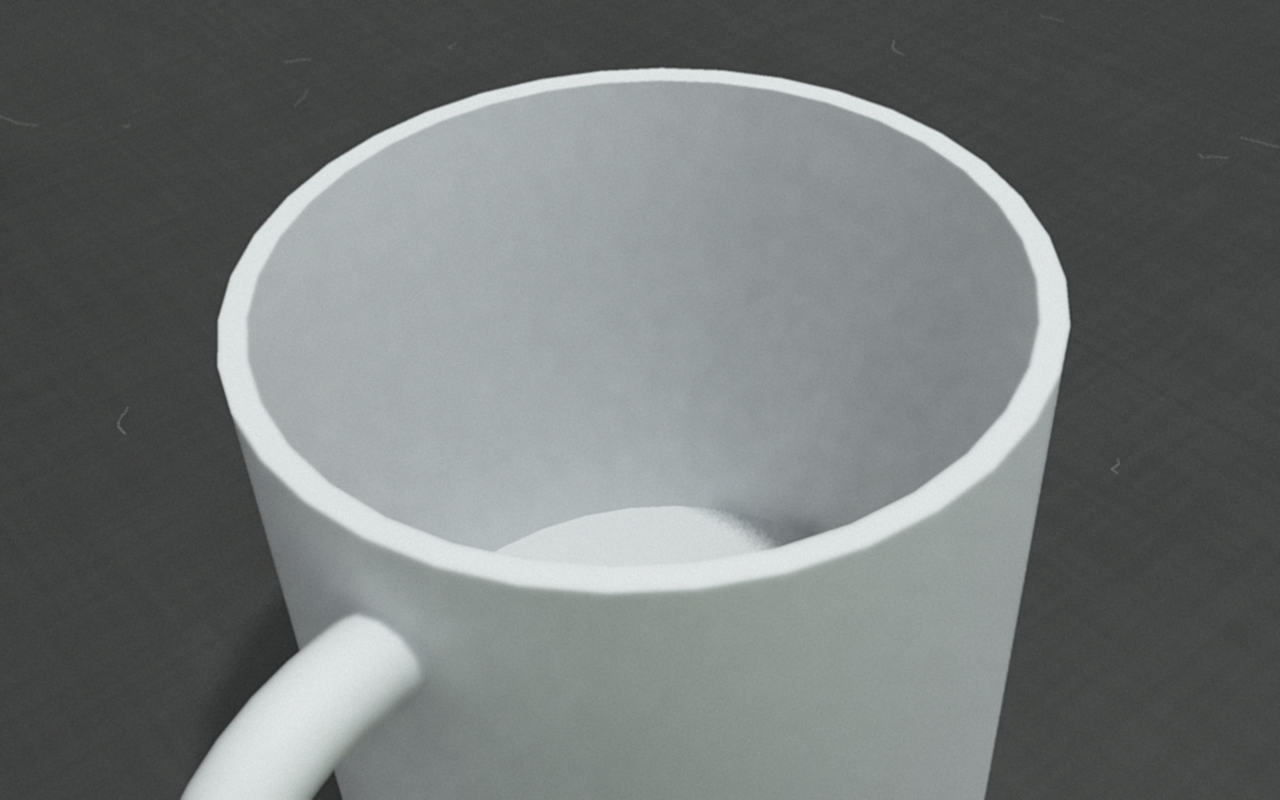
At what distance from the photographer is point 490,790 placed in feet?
0.525

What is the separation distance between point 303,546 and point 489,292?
71mm

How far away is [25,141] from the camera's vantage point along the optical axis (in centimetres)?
35.5

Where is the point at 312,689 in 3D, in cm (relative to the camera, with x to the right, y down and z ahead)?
(-3.0, 2.6, 14.0)

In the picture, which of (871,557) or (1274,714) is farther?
(1274,714)

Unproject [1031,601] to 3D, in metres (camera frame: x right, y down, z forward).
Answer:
(0.060, 0.031, 0.239)

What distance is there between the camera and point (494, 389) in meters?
0.227

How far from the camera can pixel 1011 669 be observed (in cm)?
23.0

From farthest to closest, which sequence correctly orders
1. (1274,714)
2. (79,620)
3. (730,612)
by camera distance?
(79,620) > (1274,714) > (730,612)

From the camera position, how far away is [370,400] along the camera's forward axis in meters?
0.207

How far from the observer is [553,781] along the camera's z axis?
15.5cm

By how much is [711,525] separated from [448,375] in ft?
0.177

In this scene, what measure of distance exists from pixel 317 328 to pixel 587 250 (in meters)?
0.044

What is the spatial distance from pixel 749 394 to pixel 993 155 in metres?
0.128

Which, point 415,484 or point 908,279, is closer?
point 908,279

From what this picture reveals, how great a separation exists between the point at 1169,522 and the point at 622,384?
0.303 ft

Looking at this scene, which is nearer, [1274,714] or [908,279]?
[908,279]

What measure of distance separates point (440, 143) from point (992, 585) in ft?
0.292

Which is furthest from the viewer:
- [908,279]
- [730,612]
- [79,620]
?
[79,620]

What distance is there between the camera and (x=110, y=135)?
355mm

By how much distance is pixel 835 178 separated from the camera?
0.660 feet

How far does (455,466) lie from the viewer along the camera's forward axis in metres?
0.230

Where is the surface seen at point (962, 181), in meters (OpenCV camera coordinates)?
(0.038, -0.026, 0.183)
